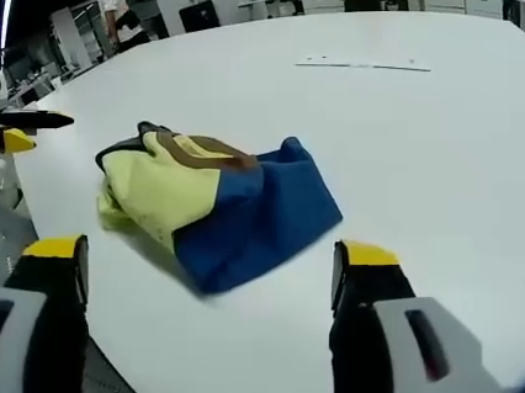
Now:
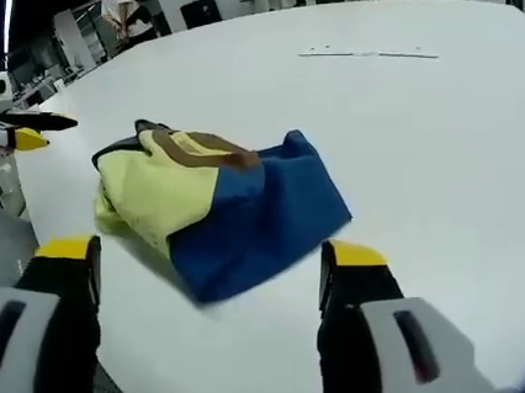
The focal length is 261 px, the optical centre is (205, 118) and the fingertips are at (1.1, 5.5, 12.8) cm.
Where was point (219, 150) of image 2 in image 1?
[221, 154]
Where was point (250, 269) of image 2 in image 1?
[249, 263]
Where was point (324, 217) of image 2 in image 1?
[318, 217]
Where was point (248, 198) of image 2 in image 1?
[246, 197]
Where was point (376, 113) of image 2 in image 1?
[369, 123]
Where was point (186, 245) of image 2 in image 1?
[190, 241]
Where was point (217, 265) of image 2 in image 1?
[218, 260]
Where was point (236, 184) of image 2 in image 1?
[235, 184]
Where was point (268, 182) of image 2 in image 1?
[266, 184]
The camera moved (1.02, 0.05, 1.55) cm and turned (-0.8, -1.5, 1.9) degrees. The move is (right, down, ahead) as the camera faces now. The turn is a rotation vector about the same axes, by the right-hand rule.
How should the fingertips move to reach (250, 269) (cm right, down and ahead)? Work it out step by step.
Same point in image 1: (249, 263)
Lens distortion: large, but it mostly cancels out here
Corrected for the turn = (249, 263) rotated by (0.8, 1.5, -1.9) degrees = (260, 257)
Parallax in y = 257 - 269 = -12 px
Pixels from centre = 257 - 118 = 139 px
Depth = (focal length * move down - pixels from centre * move ahead) / parallax = (261 * 0.05 - 139 * 1.55) / (-12) = (13.05 - 215.45) / (-12) = -202.4 / (-12) = 16.9 cm
Right of the camera: about 3.4 cm
Down from the camera: about 11.2 cm
From the fingertips = (right, down, depth) - fingertips = (3.4, 11.2, 16.9) - (1.1, 5.5, 12.8) = (2.3, 5.7, 4.1) cm
Between the fingers? no
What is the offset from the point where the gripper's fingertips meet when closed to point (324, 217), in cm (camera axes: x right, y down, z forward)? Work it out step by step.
Same point in image 1: (318, 217)
Lens distortion: too large to triangulate
Depth: about 17.9 cm
Right of the camera: about 9.4 cm
Down from the camera: about 7.8 cm
From the fingertips = (right, down, depth) - fingertips = (9.4, 7.8, 17.9) - (1.1, 5.5, 12.8) = (8.3, 2.3, 5.1) cm
Between the fingers? no
